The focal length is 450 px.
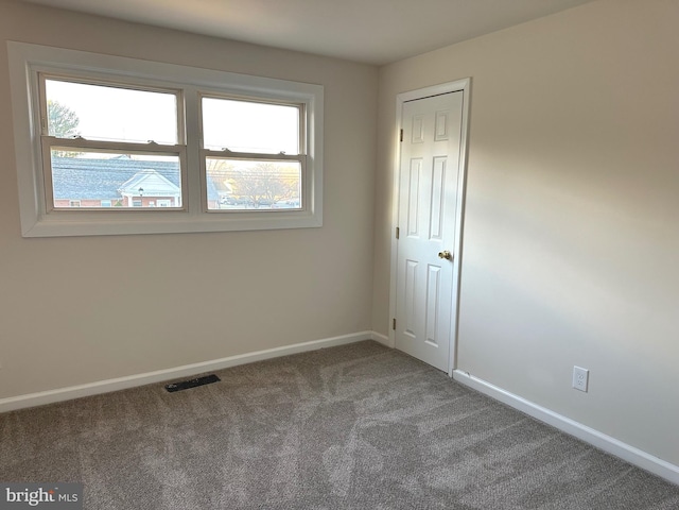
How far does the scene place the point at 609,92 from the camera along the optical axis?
7.65 feet

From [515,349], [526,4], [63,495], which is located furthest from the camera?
[515,349]

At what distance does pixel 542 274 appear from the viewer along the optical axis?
2717mm

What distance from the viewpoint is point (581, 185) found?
8.18ft

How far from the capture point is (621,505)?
2.03 metres

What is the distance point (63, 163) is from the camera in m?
2.83

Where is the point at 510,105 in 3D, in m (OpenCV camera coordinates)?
(1.09, -0.94, 2.83)

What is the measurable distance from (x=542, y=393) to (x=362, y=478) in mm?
1316

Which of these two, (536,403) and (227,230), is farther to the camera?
(227,230)

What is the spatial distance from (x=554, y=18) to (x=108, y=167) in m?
2.89

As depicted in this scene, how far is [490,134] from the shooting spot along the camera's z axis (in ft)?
9.71

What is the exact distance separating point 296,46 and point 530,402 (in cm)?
296

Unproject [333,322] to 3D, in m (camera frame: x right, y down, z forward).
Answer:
(-0.05, 0.60, 3.99)

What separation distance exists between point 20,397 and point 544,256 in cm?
336

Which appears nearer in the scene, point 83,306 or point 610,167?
point 610,167

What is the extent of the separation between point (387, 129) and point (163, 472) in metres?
2.99

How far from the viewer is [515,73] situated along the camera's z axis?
2789 millimetres

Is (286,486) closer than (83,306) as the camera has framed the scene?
Yes

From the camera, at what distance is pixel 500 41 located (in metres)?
2.86

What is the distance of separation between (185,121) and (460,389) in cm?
272

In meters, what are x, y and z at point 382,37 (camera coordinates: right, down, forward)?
(0.30, -1.49, 3.07)

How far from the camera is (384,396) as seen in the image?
9.99 ft

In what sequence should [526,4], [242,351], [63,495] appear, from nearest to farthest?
1. [63,495]
2. [526,4]
3. [242,351]
